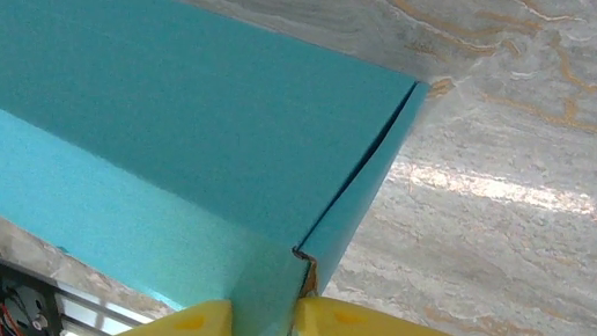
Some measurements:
**distance from fingertips to the paper box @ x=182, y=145, in m? Round it.**
The fingertips are 0.04 metres from the paper box.

